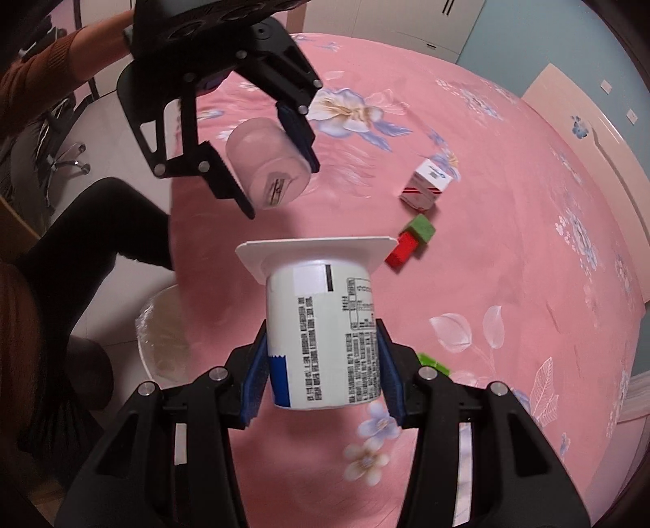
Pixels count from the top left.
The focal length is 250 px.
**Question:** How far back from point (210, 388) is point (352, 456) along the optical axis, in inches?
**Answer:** 3.7

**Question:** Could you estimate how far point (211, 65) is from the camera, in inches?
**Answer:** 4.2

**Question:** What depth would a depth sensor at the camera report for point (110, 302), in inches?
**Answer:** 26.2

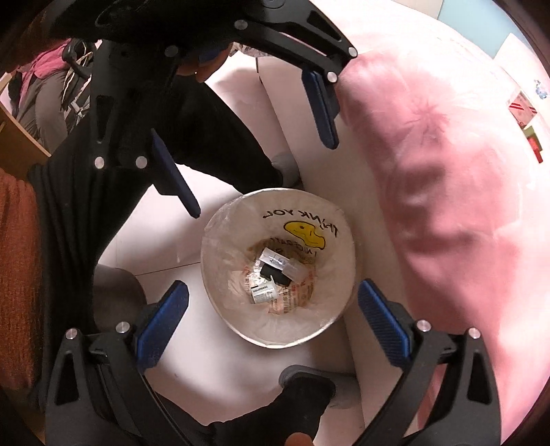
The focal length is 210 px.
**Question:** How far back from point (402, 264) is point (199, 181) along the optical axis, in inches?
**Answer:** 22.7

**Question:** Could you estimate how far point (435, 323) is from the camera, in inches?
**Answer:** 3.3

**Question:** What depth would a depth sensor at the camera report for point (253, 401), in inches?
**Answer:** 18.0

